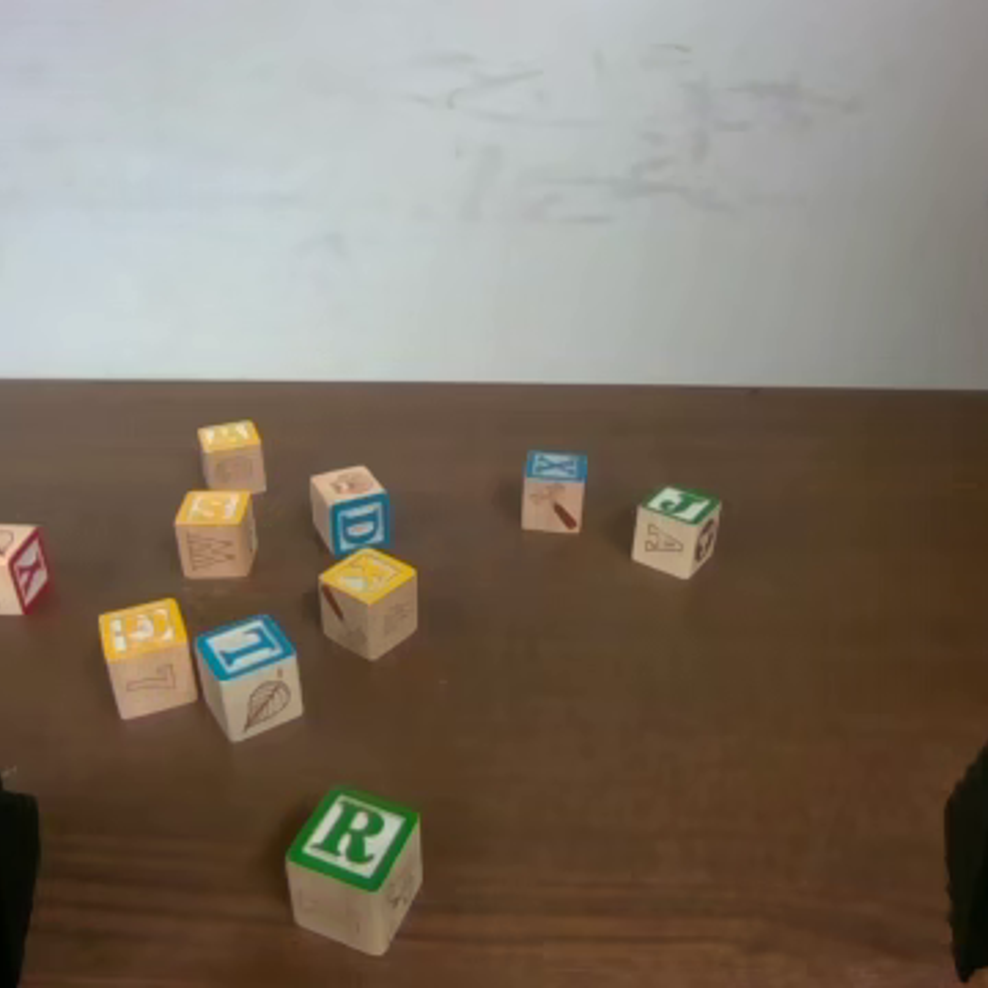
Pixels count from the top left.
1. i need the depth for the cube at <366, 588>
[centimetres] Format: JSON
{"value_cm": 36.4}
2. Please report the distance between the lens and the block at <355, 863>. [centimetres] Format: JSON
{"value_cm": 25.1}
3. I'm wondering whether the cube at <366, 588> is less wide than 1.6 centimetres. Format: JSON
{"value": false}
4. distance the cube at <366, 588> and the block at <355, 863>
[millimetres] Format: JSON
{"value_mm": 131}
